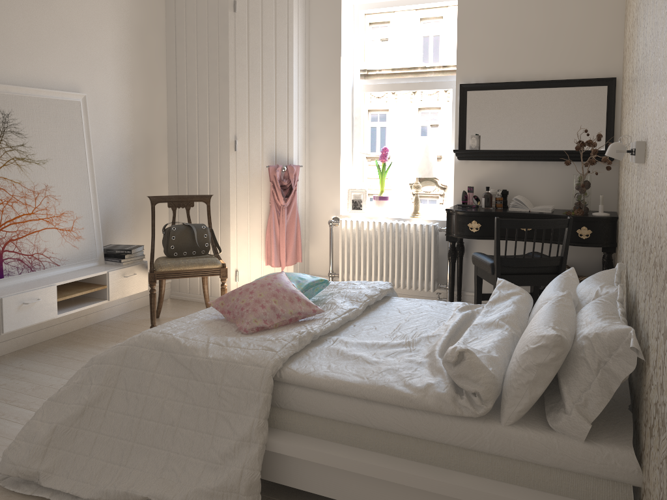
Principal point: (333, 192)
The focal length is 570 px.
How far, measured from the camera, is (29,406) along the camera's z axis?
2.75 m

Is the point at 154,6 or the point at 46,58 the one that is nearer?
the point at 46,58

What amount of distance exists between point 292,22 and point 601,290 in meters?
3.23

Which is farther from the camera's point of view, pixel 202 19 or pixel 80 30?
pixel 202 19

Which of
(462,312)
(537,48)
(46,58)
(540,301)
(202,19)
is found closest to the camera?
(540,301)

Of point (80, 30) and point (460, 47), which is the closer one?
point (80, 30)

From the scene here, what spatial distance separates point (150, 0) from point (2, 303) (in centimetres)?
254

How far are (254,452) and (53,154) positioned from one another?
8.47ft

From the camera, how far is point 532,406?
1805 mm

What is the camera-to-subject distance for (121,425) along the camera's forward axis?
210cm

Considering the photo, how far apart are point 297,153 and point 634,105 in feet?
9.05

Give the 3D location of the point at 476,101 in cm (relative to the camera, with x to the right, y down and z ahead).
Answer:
(107, -67, 428)

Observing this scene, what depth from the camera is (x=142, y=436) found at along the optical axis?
2.05m

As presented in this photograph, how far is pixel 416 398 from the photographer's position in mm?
1772

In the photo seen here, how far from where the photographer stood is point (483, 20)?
167 inches

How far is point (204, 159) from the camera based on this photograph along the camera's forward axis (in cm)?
456

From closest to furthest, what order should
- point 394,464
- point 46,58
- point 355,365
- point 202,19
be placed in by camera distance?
point 394,464 < point 355,365 < point 46,58 < point 202,19

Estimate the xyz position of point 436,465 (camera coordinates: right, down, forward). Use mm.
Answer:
(313, 828, 1742)

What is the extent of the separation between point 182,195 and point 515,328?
282 cm

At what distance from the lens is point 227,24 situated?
14.4ft

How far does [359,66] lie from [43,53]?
8.05 ft

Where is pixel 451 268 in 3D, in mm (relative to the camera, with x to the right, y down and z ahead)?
(843, 548, 4121)

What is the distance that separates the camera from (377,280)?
4.58 meters
